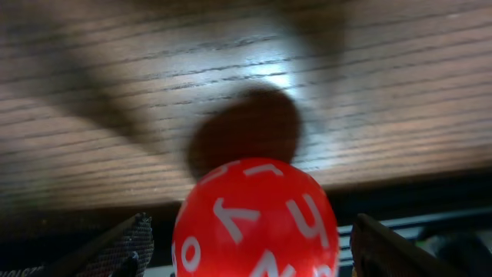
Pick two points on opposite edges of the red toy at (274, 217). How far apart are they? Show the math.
Physical span ≈ 5.7 cm
Edge pixels: (177, 217), (334, 217)
Span in pixels = 334 - 177 = 157 px
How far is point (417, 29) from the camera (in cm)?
7.6
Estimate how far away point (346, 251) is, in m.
0.14
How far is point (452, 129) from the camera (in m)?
0.11
